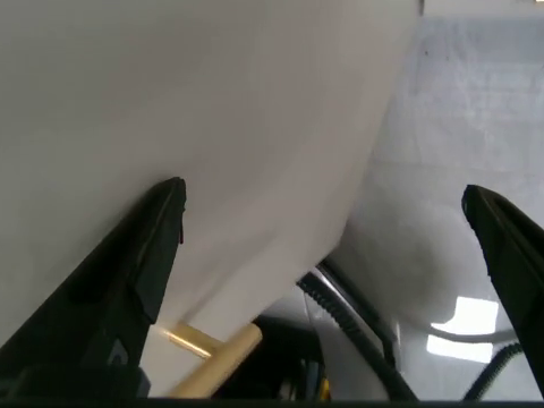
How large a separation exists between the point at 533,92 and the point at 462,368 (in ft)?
1.726

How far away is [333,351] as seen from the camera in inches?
20.48

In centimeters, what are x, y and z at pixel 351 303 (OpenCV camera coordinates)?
(11.3, 14.0, 51.7)

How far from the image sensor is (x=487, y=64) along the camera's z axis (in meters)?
0.640

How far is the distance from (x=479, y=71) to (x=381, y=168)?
24.6cm

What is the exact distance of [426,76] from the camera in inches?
26.01

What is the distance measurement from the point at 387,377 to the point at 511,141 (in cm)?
46.3

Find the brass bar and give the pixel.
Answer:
(211, 347)

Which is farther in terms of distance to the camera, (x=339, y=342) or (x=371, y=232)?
(x=371, y=232)

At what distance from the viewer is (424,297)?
696mm

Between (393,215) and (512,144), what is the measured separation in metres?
0.245

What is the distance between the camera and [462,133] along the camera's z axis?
65.0 cm

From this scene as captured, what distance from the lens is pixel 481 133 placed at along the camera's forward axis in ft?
2.115

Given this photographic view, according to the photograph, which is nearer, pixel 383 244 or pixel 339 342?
pixel 339 342

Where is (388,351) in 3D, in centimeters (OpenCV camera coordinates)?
(16.6, 21.1, 51.9)

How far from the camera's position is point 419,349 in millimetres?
708

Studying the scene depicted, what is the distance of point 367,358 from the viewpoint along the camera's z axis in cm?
50.7
